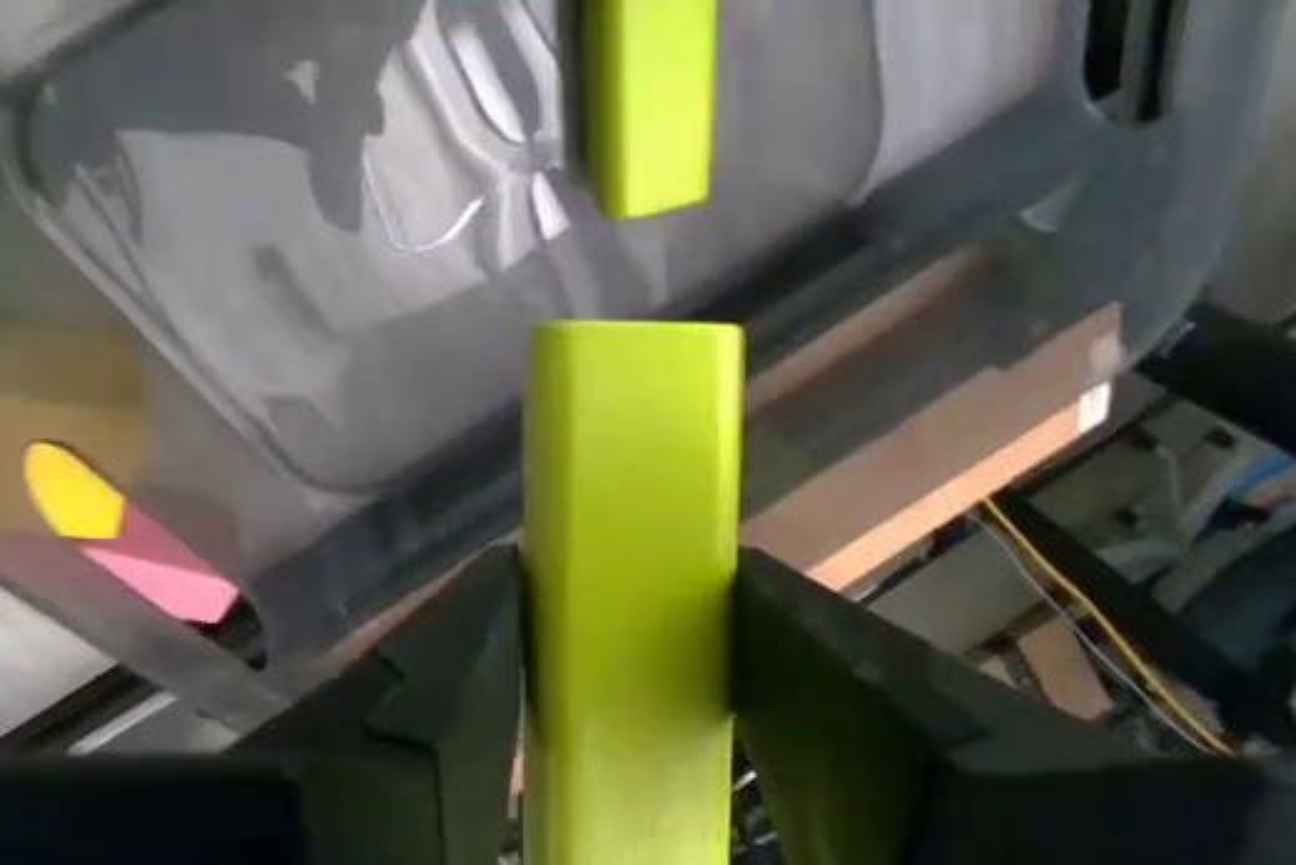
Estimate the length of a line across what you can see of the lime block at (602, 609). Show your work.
Real size ≈ 2.3 cm
Edges: (532, 609), (729, 609)
Size in pixels = 729 - 532 = 197 px
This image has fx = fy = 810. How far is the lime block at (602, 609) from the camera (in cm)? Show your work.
Depth = focal length · real size / size in pixels = 810 · 2.3 / 197 = 9.5 cm
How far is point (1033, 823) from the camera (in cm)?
4.6
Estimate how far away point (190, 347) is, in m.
0.180
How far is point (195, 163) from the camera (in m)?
0.158
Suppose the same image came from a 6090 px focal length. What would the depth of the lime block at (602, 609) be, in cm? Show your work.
Depth = focal length · real size / size in pixels = 6090 · 2.3 / 197 = 71.1 cm
